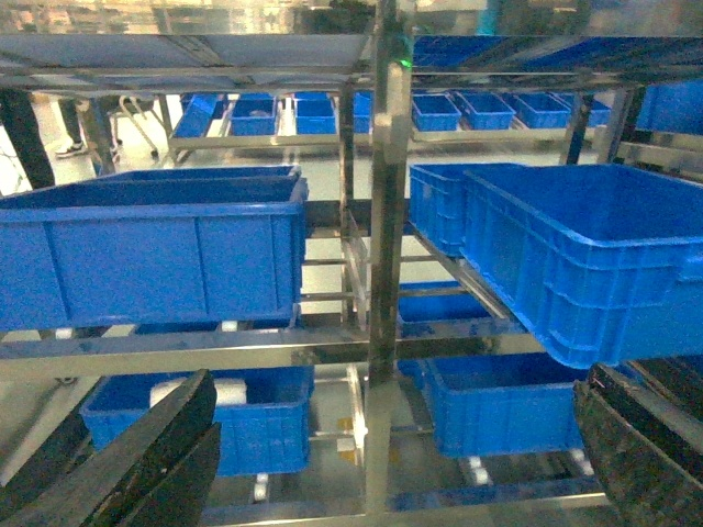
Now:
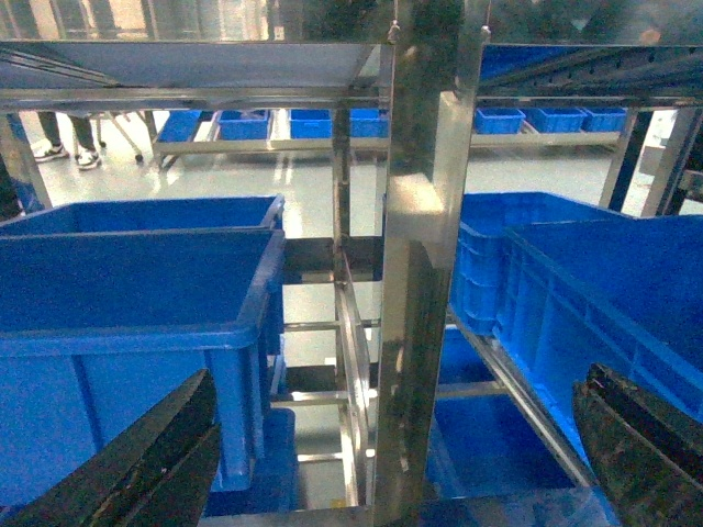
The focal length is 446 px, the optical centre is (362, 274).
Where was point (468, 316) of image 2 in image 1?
[442, 243]
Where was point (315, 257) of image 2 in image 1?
[326, 215]
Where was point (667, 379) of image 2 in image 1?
[539, 225]
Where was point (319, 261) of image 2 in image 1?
[329, 218]
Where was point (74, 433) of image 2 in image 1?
[188, 273]
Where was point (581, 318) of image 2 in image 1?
[504, 212]
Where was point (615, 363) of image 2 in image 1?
[519, 231]
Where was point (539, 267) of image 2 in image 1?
[484, 189]
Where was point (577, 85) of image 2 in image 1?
[504, 64]
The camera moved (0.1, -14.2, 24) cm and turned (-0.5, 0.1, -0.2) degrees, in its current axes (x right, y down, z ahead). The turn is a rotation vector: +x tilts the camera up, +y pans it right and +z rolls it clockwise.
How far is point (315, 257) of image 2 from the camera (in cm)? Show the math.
In image 1: (326, 215)
Lens distortion: small
With the camera's turn undone = (326, 215) rotated by (0.5, -0.1, 0.2) degrees = (325, 211)
Disparity in y = 211 - 257 = -46 px
Pixels from centre = 211 - 274 = -63 px
Depth = (focal length * move down - pixels from centre * move ahead) / disparity = (446 * (-14.2) - (-63) * 24) / (-46) = (-6333.2 - (-1512)) / (-46) = -4821.2 / (-46) = 104.8 cm
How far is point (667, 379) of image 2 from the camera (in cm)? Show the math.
In image 1: (539, 225)
Lens distortion: small
With the camera's turn undone = (539, 225) rotated by (0.5, -0.1, 0.2) degrees = (538, 222)
Disparity in y = 222 - 379 = -157 px
Pixels from centre = 222 - 274 = -52 px
Depth = (focal length * move down - pixels from centre * move ahead) / disparity = (446 * (-14.2) - (-52) * 24) / (-157) = (-6333.2 - (-1248)) / (-157) = -5085.2 / (-157) = 32.4 cm
